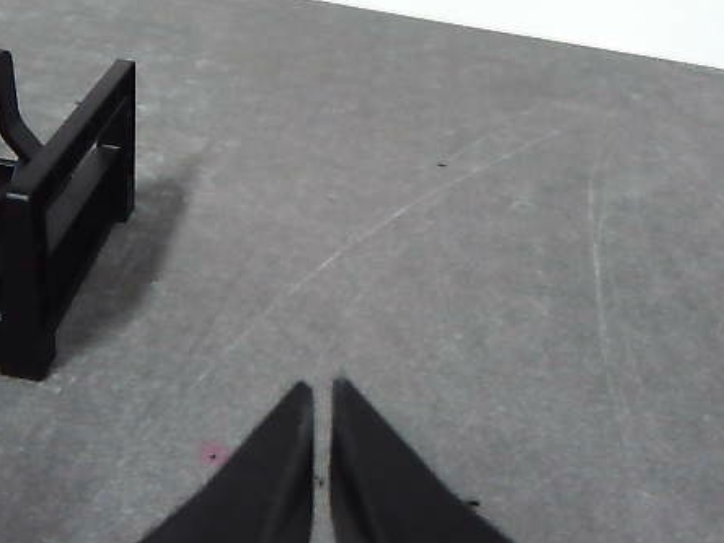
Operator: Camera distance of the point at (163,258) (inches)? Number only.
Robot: 13.2
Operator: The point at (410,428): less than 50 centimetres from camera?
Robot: yes
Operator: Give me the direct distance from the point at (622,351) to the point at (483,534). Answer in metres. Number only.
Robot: 0.284
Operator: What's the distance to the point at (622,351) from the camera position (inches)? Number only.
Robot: 13.5
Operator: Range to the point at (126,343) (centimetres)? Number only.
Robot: 28.8
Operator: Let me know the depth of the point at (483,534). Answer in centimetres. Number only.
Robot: 7.9
